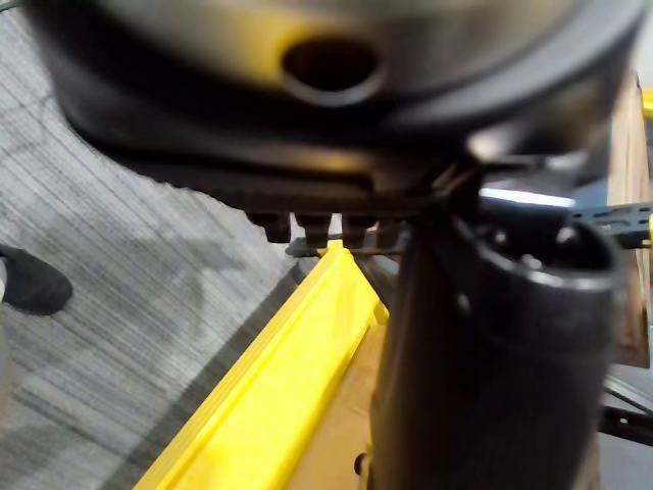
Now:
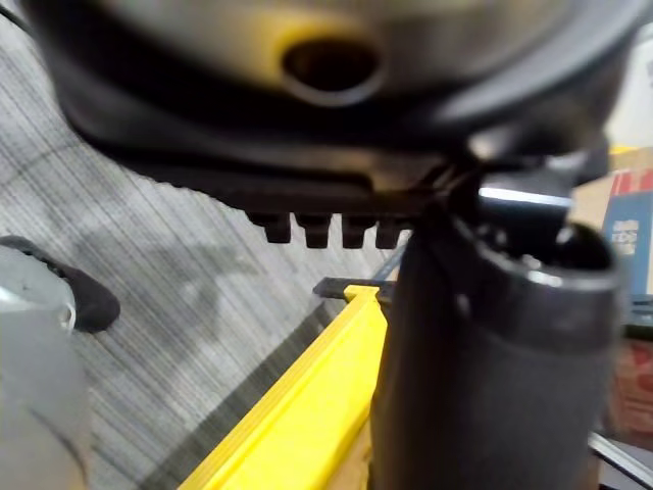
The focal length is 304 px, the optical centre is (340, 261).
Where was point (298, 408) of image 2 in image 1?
[278, 364]
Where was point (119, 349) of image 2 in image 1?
[82, 327]
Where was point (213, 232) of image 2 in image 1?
[167, 195]
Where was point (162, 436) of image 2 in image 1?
[144, 408]
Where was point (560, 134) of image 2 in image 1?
on the gripper
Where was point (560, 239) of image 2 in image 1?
on the gripper
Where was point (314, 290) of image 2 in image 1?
[287, 251]
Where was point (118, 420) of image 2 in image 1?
[94, 398]
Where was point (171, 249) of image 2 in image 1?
[122, 217]
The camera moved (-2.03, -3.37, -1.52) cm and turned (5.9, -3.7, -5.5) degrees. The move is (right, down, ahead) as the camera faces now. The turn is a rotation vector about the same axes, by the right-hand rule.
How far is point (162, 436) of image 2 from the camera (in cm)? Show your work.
In image 1: (144, 408)
Lens distortion: small
With the camera's turn undone = (144, 408) rotated by (-5.9, 3.7, 5.5) degrees = (147, 422)
Parallax in x = 147 - 162 = -15 px
Pixels from centre = 147 - 340 = -193 px
Depth = (focal length * move right - pixels from centre * move ahead) / parallax = (304 * (-2.03) - (-193) * (-1.52)) / (-15) = (-617.12 - 293.36) / (-15) = -910.48 / (-15) = 60.7 cm
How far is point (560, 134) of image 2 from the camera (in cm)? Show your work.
In image 1: it moves with the camera, so can't triangulate
Depth by eye ≈ 5.1 cm
